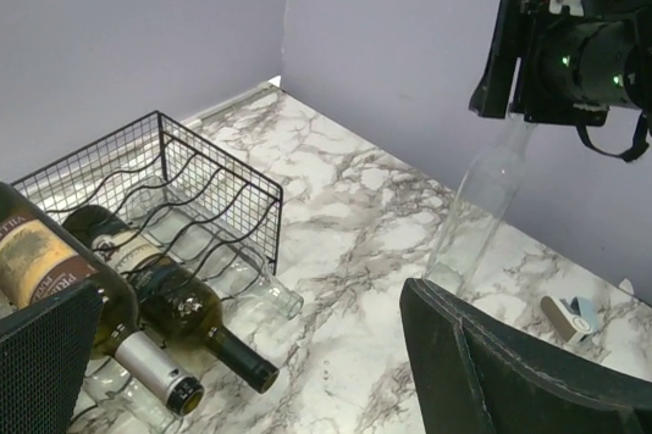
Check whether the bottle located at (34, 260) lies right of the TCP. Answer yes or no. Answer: No
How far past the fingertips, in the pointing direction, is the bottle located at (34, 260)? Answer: About 0.17 metres
